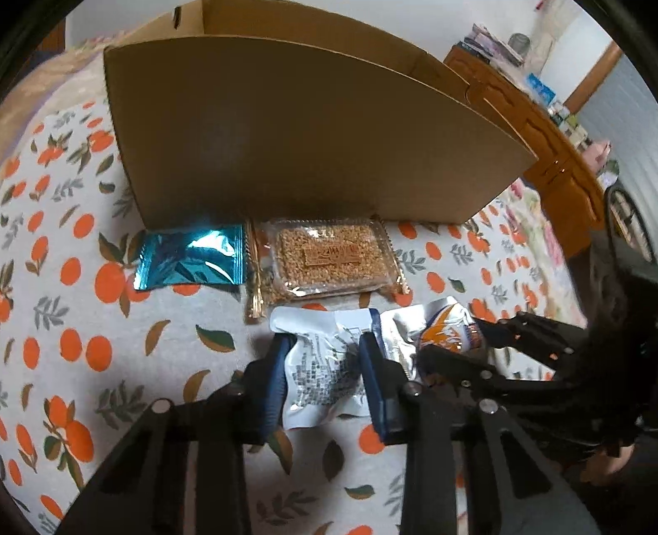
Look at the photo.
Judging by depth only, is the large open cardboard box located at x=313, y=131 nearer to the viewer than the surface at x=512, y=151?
yes
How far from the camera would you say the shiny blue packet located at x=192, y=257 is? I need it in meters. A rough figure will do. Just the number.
0.13
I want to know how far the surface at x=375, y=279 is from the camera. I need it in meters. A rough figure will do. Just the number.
0.16
